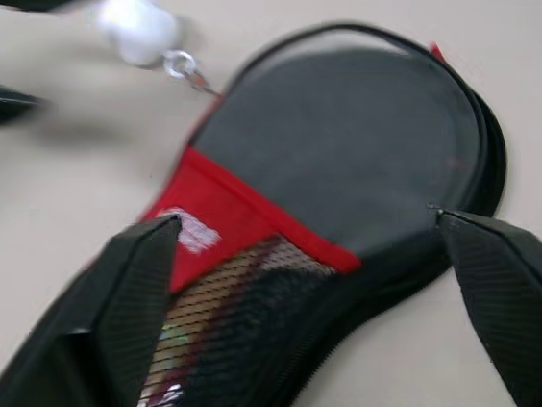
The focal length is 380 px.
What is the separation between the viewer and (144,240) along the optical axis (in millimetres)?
79

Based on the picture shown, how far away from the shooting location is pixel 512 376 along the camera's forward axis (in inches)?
2.83

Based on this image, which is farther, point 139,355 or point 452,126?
point 452,126

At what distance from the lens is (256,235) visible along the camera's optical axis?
211 mm

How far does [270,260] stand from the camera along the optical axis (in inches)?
8.04

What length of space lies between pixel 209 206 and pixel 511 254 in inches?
6.58

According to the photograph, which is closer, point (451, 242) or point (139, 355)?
point (139, 355)

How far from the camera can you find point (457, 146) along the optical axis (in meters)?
0.234

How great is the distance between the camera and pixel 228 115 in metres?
0.254

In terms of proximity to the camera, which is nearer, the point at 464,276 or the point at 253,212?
the point at 464,276

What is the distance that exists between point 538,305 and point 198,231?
0.558ft

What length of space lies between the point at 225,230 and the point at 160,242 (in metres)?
0.126

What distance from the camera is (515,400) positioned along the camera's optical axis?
0.071 m

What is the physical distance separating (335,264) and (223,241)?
0.062m

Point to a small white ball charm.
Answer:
[138, 24]

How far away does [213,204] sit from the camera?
21.9cm

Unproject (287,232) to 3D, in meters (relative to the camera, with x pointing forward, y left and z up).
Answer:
(0.210, -0.010, -0.016)

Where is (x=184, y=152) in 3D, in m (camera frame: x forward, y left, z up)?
(0.237, 0.055, 0.032)
